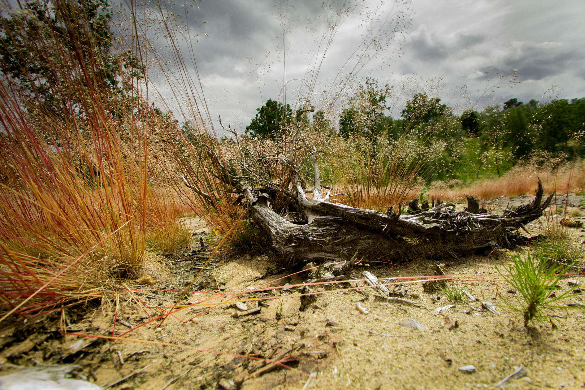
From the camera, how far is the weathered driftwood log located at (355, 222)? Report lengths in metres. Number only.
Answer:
0.909
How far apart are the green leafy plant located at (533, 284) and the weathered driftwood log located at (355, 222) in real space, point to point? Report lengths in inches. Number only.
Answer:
18.3
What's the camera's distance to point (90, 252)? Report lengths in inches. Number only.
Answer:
26.9
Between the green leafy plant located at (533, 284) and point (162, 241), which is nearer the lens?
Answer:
green leafy plant located at (533, 284)
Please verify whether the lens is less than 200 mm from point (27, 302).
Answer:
no
